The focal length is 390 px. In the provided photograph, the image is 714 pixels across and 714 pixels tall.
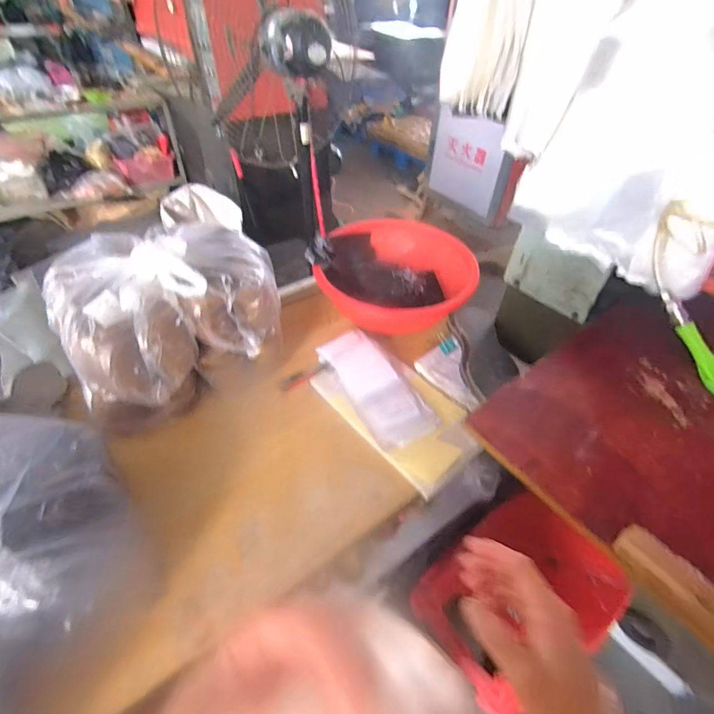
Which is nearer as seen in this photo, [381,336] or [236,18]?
[381,336]

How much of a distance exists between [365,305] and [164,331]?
454mm

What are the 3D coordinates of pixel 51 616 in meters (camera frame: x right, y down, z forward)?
(-0.370, 0.315, 0.475)

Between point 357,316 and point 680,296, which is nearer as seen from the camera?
point 680,296

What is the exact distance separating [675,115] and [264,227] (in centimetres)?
197.5

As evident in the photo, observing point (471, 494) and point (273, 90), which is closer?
point (471, 494)

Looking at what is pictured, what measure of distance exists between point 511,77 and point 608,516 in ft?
2.295

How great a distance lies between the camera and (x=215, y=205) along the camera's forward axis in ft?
7.037

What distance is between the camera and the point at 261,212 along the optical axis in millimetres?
2149

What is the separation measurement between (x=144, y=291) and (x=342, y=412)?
0.429m

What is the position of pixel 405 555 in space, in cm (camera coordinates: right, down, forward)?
(13.1, 54.1, 106.8)

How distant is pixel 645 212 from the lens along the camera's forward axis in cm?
56.9

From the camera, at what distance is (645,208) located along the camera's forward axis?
0.568m

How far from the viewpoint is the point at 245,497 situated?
70.9cm

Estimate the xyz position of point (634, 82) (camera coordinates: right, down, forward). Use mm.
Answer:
(368, -363, 518)

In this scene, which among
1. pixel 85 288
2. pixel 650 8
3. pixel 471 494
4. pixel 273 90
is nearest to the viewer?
pixel 650 8

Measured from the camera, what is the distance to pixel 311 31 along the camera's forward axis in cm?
104.3

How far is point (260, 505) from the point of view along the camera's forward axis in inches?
27.51

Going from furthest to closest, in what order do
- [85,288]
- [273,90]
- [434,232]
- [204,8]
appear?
[204,8] → [273,90] → [434,232] → [85,288]

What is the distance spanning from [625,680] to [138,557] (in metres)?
1.520

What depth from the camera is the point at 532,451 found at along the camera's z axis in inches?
21.17

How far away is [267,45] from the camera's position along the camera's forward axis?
1.107 meters

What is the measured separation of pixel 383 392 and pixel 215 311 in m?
0.374
